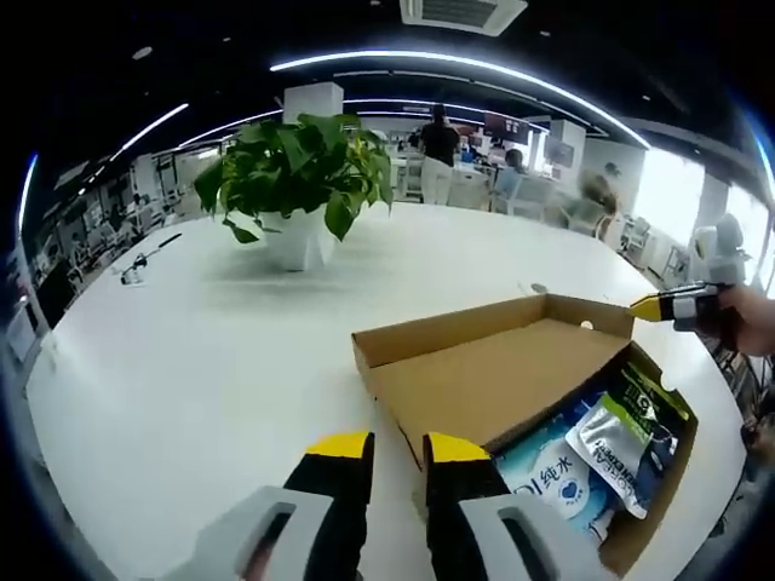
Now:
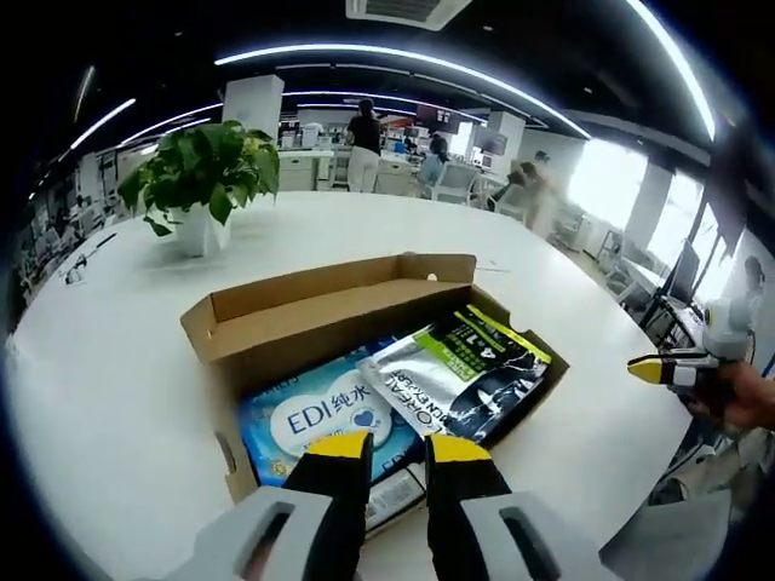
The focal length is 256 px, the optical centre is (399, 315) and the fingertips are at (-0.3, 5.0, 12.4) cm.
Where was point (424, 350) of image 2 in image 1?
[615, 416]
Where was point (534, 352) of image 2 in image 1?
[678, 411]
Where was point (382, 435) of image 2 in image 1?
[582, 504]
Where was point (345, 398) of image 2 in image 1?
[553, 472]
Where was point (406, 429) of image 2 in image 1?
[598, 493]
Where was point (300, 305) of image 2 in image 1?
[460, 352]
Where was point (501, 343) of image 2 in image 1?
[656, 402]
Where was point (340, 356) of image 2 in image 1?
[543, 426]
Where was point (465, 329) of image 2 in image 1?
[633, 390]
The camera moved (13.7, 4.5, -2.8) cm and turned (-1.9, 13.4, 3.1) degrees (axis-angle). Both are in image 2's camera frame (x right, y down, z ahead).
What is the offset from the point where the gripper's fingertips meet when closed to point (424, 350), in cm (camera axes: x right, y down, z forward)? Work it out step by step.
Match in image 1: (615, 416)
Lens distortion: too large to triangulate
Estimated depth: about 23.4 cm
Right of the camera = (x - centre x) * depth / focal length = (424 - 399) * 23.4 / 256 = 2.3 cm
Down from the camera = (y - centre y) * depth / focal length = (350 - 315) * 23.4 / 256 = 3.2 cm
From the fingertips = (right, down, depth) - fingertips = (2.3, 3.2, 23.4) - (-0.3, 5.0, 12.4) = (2.6, -1.8, 11.0) cm
Would closing now pinch that exact spot? no
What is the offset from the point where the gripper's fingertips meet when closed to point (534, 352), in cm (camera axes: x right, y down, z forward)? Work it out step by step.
Match in image 1: (678, 411)
Lens distortion: too large to triangulate
Estimated depth: about 23.3 cm
Right of the camera: about 13.8 cm
Down from the camera: about 3.9 cm
From the fingertips = (right, down, depth) - fingertips = (13.8, 3.9, 23.3) - (-0.3, 5.0, 12.4) = (14.1, -1.1, 10.9) cm
Would closing now pinch that exact spot? no
